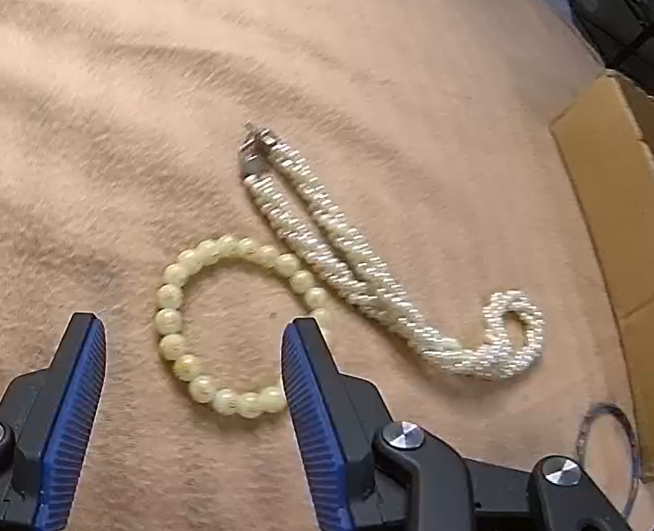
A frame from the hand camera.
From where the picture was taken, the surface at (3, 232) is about 13.5 centimeters away.
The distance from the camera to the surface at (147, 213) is 16.4 centimeters.
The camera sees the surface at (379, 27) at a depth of 28.8 centimeters.
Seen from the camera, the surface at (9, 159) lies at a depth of 14.3 centimeters.
